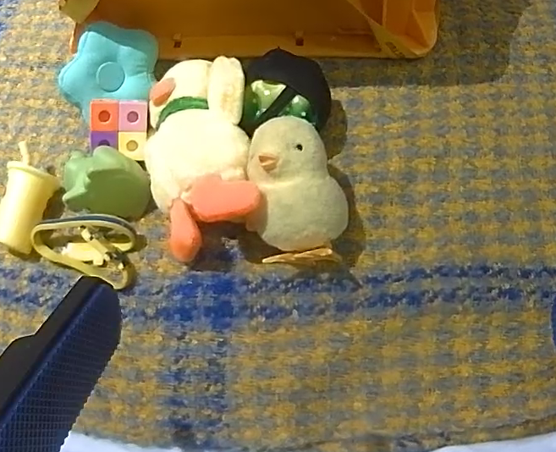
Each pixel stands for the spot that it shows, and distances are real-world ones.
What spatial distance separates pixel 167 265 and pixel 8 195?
0.121 m

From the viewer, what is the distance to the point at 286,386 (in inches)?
11.32

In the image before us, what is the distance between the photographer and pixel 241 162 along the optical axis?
0.288 meters

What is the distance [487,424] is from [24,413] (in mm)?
256

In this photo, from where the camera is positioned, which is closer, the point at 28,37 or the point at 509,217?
the point at 509,217

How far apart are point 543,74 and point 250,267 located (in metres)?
0.250

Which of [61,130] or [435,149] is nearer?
[435,149]

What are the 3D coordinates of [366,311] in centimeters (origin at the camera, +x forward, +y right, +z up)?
(29.7, 5.0, -5.0)

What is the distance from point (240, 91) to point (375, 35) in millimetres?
109

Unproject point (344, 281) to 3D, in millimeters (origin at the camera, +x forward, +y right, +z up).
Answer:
(307, 39, -33)

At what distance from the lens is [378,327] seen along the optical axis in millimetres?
292

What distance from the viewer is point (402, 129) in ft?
1.106

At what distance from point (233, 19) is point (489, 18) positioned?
7.70 inches

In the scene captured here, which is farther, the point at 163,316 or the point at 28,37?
the point at 28,37

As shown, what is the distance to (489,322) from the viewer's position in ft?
0.933

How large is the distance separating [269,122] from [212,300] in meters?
0.112

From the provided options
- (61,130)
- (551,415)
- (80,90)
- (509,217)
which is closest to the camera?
(551,415)

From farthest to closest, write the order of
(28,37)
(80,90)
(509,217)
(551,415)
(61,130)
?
1. (28,37)
2. (61,130)
3. (80,90)
4. (509,217)
5. (551,415)

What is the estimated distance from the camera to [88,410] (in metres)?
0.294

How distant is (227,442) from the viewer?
281mm

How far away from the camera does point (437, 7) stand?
14.30 inches

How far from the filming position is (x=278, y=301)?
308 millimetres

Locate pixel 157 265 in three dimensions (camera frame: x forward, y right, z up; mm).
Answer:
(326, -76, -26)
